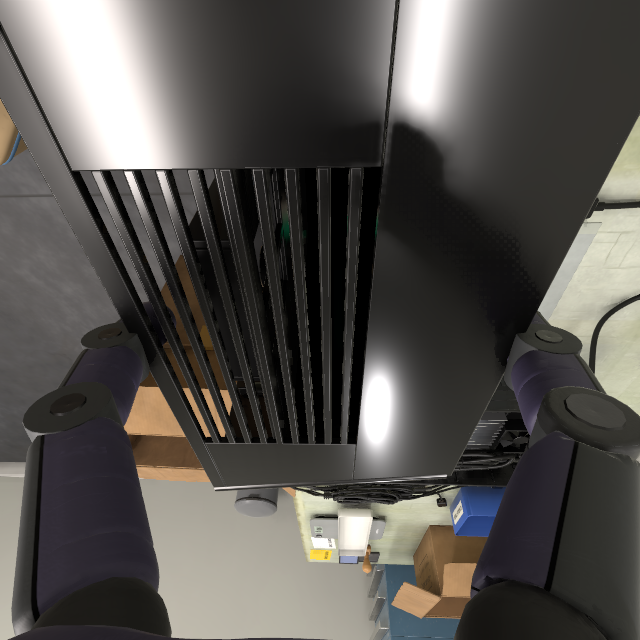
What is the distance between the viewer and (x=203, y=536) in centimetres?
228.9

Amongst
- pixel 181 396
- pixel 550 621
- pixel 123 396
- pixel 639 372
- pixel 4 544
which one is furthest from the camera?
pixel 4 544

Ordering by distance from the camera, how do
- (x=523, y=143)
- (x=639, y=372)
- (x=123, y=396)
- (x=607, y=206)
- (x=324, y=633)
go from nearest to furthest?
(x=523, y=143), (x=123, y=396), (x=607, y=206), (x=639, y=372), (x=324, y=633)

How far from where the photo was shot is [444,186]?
0.080 meters

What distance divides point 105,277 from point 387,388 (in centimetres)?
9.5

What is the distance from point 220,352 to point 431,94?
0.091m

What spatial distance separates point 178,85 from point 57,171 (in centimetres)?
3.5

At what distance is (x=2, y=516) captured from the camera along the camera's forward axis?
2.409 metres

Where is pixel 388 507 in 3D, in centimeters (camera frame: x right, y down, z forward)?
(18.9, 51.6, 102.2)

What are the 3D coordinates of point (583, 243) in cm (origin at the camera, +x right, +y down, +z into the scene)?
(30.4, -8.8, 42.8)

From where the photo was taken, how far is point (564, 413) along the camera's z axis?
7.9cm

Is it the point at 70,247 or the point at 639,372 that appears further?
the point at 70,247

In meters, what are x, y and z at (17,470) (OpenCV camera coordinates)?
(-2.129, 1.059, 2.614)

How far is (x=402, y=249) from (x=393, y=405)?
6.9cm

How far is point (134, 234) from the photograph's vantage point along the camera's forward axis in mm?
93

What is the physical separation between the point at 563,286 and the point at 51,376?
2.256 meters

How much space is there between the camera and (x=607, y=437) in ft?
0.240

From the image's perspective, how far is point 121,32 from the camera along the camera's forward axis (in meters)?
0.063

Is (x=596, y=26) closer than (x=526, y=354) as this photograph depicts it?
Yes

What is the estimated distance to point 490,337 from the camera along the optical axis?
11.3 cm

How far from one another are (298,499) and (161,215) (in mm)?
997

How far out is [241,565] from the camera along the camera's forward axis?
2.173 m

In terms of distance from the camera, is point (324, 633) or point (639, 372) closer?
point (639, 372)
